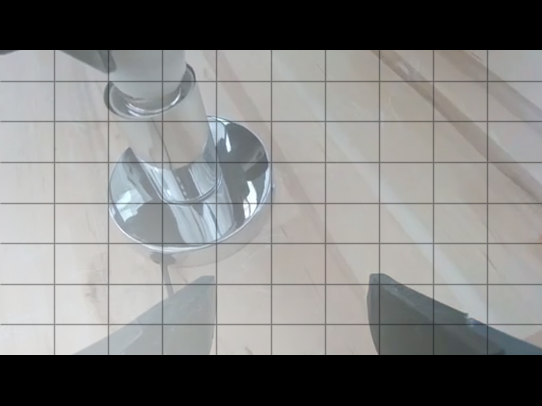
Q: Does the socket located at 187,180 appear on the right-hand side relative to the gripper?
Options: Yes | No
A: No
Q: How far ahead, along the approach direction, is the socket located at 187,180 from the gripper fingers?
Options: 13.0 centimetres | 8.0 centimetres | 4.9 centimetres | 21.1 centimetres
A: 8.0 centimetres
